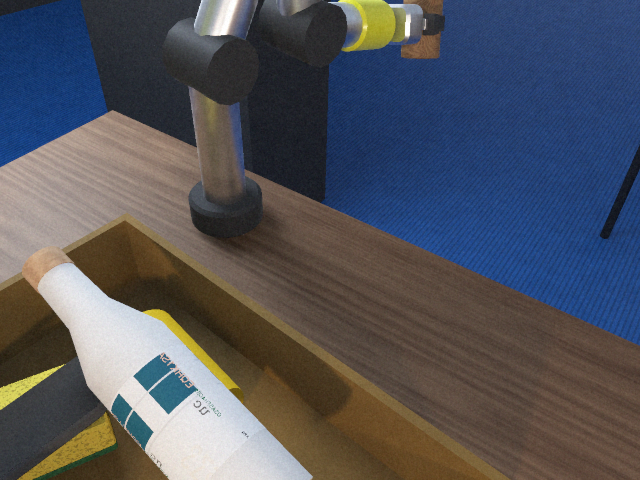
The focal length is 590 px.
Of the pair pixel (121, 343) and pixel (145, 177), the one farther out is pixel (145, 177).
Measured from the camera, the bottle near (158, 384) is 34.8 cm away.
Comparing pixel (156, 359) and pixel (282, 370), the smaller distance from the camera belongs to pixel (156, 359).
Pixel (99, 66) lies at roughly 179.8 cm from the camera.
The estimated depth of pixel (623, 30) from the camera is 326.8 cm.
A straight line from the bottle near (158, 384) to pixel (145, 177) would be 42.0 cm long.
